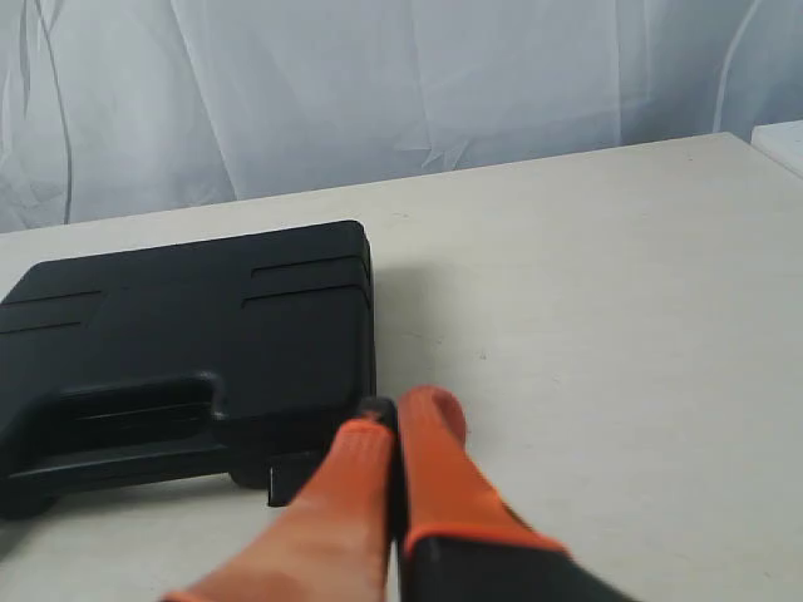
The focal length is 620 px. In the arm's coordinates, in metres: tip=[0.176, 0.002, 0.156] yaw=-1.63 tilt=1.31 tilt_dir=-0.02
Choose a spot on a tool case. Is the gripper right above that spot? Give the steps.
Tool case: pixel (190, 326)
Going straight down, the gripper lands: below the image
Offset right in the image ≈ -0.151 m
Offset up in the image ≈ 0.223 m
Image right, in the arm's axes = (cos(yaw), sin(yaw)) = (cos(-1.63), sin(-1.63)) = (-0.059, -0.998)
Image up, in the arm's axes = (-sin(yaw), cos(yaw)) = (0.998, -0.059)
Move = offset right × image right + offset up × image up = -0.151 × (-0.059, -0.998) + 0.223 × (0.998, -0.059) = (0.231, 0.138) m
Target = tip + move = (0.176, 0.002) + (0.231, 0.138) = (0.407, 0.140) m
Distance to move = √(0.231² + 0.138²) = 0.269 m
Lined up (within 0.02 m)? 0.269 ≥ 0.02, so no
